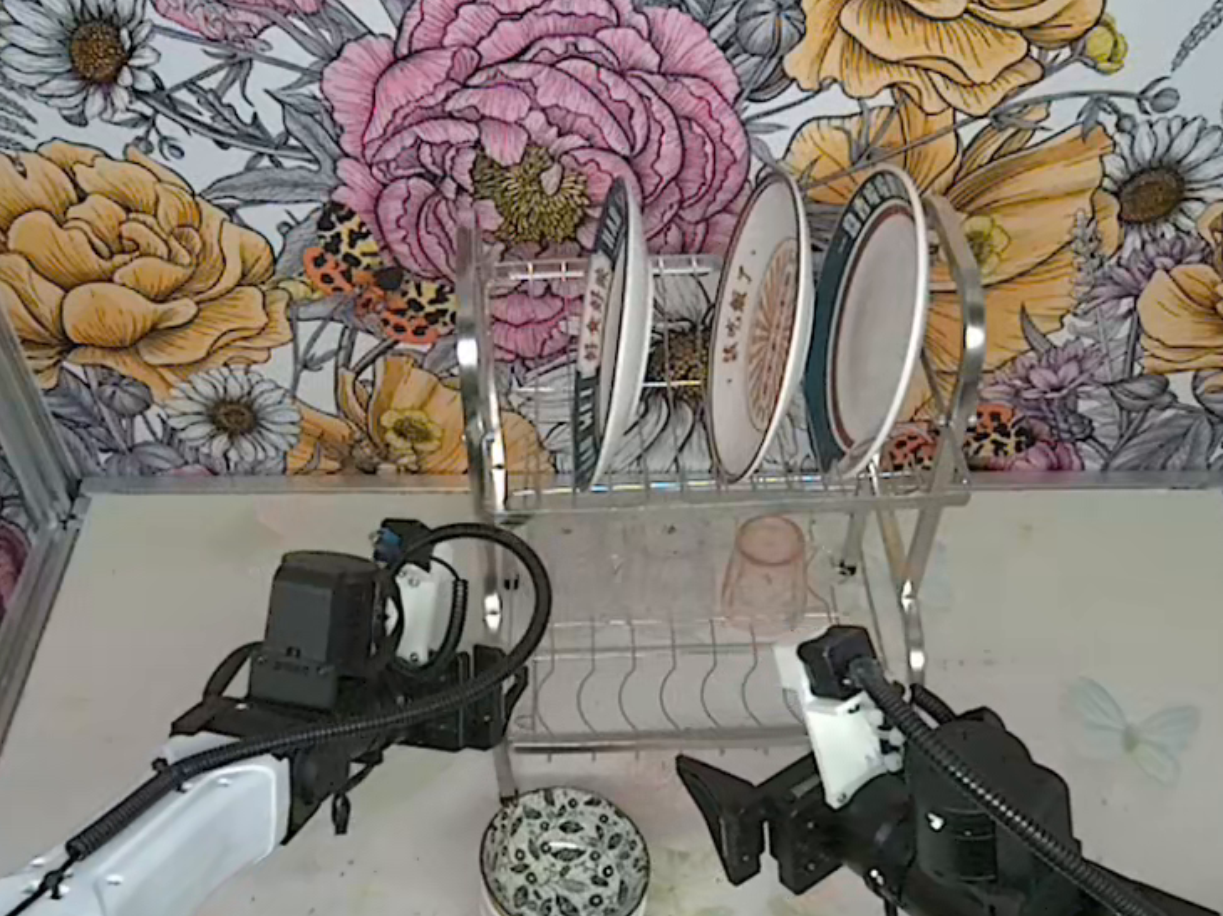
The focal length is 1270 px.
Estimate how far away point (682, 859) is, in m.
0.983
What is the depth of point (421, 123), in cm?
100.5
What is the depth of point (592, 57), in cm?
96.7
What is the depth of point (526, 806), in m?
0.906
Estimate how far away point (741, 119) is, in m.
1.003
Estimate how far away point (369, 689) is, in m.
0.772
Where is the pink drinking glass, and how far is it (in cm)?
(759, 570), 103.1 cm
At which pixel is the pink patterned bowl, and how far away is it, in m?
(560, 859), 0.924 m
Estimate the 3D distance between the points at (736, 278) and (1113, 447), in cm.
56.2
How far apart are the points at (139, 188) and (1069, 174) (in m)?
0.762
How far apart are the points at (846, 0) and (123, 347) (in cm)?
69.5
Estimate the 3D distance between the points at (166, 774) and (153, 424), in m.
0.745
